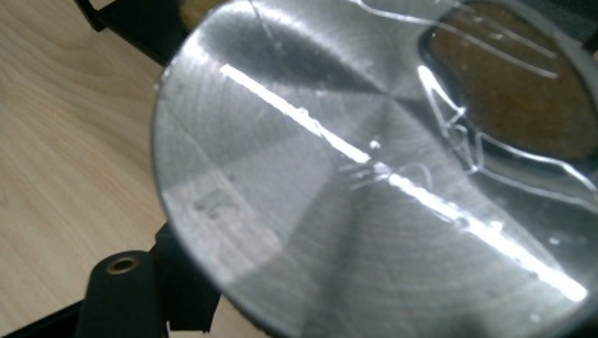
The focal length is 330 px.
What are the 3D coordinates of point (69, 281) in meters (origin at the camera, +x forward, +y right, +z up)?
(0.238, -0.165, -0.081)

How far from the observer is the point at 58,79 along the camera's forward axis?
32.2 centimetres

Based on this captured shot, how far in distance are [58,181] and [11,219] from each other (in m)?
0.041

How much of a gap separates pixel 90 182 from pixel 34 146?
6.5cm

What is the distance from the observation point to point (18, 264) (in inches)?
9.50

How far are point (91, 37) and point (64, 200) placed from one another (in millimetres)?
190

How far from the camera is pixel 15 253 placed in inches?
9.62

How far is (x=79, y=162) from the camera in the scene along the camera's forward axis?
0.281 meters

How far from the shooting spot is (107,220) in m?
0.260

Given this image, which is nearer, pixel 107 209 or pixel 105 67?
pixel 107 209

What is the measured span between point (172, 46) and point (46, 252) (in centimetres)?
21.7

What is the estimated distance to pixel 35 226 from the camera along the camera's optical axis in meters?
0.254

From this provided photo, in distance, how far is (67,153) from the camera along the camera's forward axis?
0.284m

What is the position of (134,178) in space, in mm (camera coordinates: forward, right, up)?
(277, -137, -8)

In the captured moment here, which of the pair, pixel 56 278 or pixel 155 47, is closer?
pixel 56 278

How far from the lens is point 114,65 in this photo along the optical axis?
334 mm
